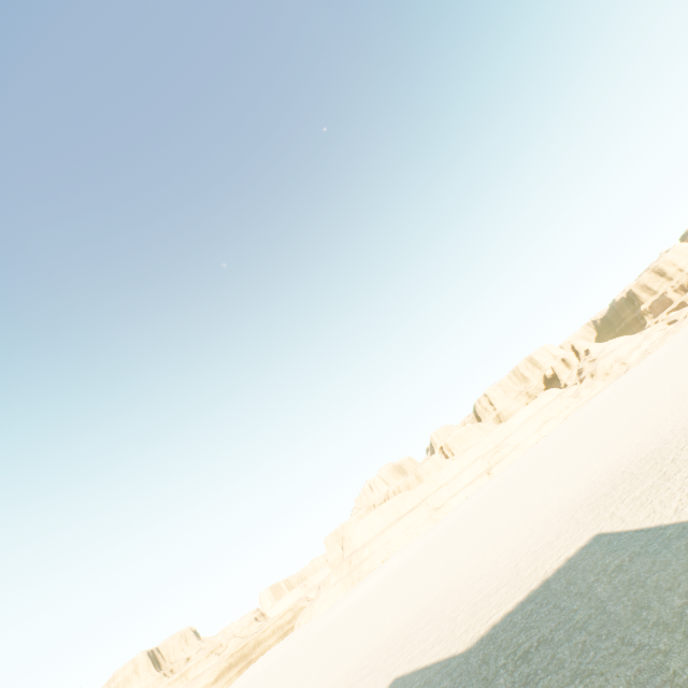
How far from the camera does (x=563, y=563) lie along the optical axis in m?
13.0

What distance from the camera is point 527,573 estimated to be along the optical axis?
14625 mm

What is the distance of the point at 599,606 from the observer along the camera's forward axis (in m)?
9.12

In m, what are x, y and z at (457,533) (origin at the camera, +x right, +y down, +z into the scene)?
(13.23, 22.13, 40.12)

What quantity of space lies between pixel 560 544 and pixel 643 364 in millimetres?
68558

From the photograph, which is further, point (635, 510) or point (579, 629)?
point (635, 510)

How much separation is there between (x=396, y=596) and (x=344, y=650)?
7281 millimetres

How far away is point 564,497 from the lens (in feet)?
70.0

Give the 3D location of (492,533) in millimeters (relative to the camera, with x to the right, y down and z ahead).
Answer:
(11476, 14625, 26516)

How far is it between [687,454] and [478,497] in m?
53.5

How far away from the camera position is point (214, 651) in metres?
79.1

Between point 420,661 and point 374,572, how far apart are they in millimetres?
51611

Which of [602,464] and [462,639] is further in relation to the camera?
[602,464]

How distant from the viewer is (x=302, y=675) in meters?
29.1

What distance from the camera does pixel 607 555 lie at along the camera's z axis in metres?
11.2

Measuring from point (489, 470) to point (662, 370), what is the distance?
4398 cm

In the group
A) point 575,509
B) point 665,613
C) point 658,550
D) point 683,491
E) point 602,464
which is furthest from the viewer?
point 602,464

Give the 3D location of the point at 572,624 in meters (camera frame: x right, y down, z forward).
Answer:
(6.16, 7.55, 9.27)

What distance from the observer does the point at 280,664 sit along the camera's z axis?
46938 mm

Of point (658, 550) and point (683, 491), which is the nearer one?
point (658, 550)

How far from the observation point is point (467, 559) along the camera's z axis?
24828 mm

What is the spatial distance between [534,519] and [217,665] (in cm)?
8215

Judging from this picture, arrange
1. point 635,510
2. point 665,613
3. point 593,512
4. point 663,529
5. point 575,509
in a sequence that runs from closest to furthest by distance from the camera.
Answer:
point 665,613 → point 663,529 → point 635,510 → point 593,512 → point 575,509
